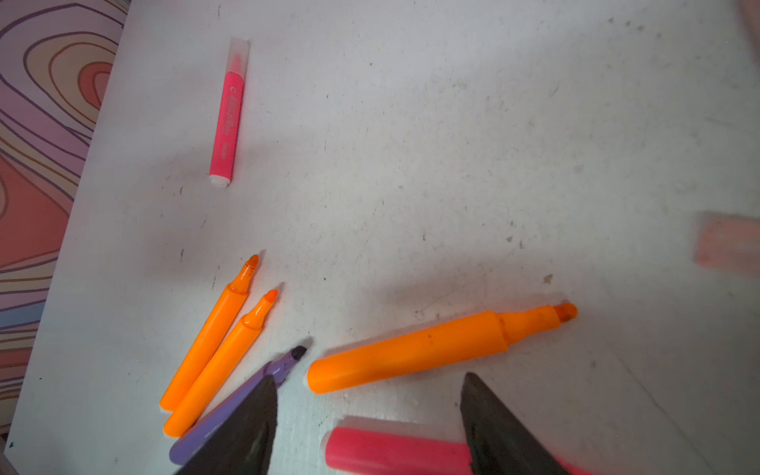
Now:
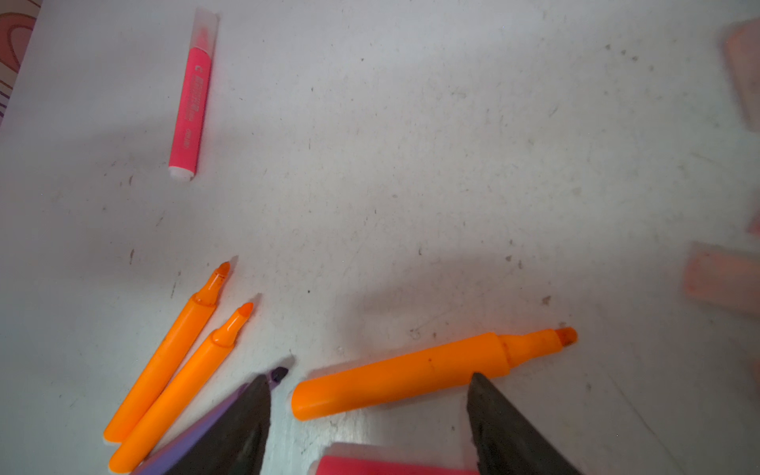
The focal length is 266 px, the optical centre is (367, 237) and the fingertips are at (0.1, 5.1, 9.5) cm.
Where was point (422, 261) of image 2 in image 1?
[425, 246]
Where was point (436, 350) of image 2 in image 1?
[436, 328]
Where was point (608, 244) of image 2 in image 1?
[612, 218]
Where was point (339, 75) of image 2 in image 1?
[351, 81]
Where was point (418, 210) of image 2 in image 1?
[422, 199]
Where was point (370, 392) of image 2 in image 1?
[377, 368]
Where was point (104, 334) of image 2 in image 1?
[160, 321]
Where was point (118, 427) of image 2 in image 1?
[170, 398]
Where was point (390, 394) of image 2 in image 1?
[395, 370]
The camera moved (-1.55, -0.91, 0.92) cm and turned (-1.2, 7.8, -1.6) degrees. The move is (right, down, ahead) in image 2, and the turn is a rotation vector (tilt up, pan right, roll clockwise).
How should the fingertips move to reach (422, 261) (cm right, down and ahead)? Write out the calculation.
In image 1: (425, 246)
Lens distortion: small
With the camera's turn undone = (425, 246) rotated by (1.2, -7.8, 1.6) degrees = (388, 241)
Shift in x = 388 − 422 = -34 px
Pixels from centre = 388 − 367 = 21 px
Depth = (focal length × move right − pixels from centre × move ahead) / shift = (266 × (-1.55) − 21 × 0.92) / (-34) = (-412.3 − 19.32) / (-34) = -431.62 / (-34) = 12.7 cm
Right of the camera = (x − centre x) × depth / focal length = (422 − 367) × 12.7 / 266 = 2.6 cm
Down from the camera = (y − centre y) × depth / focal length = (261 − 237) × 12.7 / 266 = 1.1 cm
From the fingertips = (right, down, depth) − fingertips = (2.6, 1.1, 12.7) − (0.1, 5.1, 9.5) = (2.5, -4.0, 3.2) cm
Between the fingers? no
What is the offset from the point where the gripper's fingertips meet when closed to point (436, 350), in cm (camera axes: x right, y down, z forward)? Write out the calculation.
In image 1: (436, 328)
Lens distortion: small
With the camera's turn undone = (436, 328) rotated by (1.2, -7.8, 1.6) degrees = (396, 321)
Shift in x = 396 − 436 = -40 px
Pixels from centre = 396 − 367 = 29 px
Depth = (focal length × move right − pixels from centre × move ahead) / shift = (266 × (-1.55) − 29 × 0.92) / (-40) = (-412.3 − 26.68) / (-40) = -438.98 / (-40) = 11.0 cm
Right of the camera ≈ 2.9 cm
Down from the camera ≈ 4.4 cm
From the fingertips = (right, down, depth) − fingertips = (2.9, 4.4, 11.0) − (0.1, 5.1, 9.5) = (2.8, -0.7, 1.5) cm
Between the fingers? no
